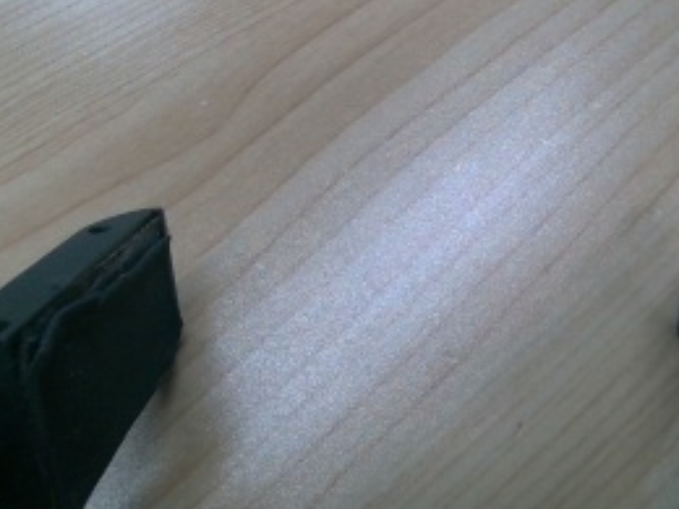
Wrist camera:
**Question:** From the camera, how far is the point at (568, 131) in centimeters? Number only.
**Answer:** 11.5

**Question:** camera distance: the point at (116, 204) less than the point at (463, 450)?
**Answer:** Nope

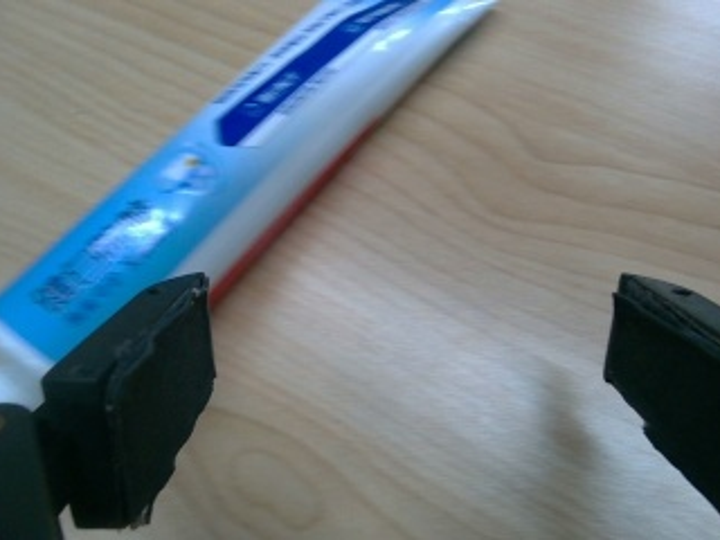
**Question:** From the camera, how far is the point at (421, 59) in centimeters? Number only.
**Answer:** 16.1

**Question:** camera distance: the point at (453, 201) less than the point at (469, 442)?
**Answer:** Nope

